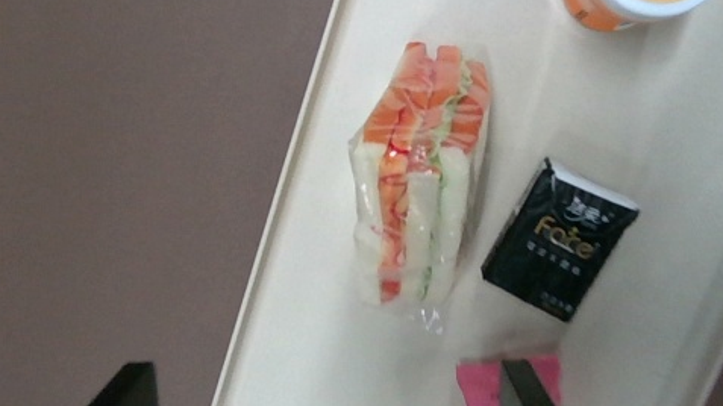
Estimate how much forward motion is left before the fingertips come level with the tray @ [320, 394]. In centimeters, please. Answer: about 19.5 cm
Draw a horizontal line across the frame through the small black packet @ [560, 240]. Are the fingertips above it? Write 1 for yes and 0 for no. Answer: 0
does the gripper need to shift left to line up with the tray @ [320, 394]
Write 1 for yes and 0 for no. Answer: 1
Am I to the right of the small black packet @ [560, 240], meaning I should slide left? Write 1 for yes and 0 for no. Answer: 0
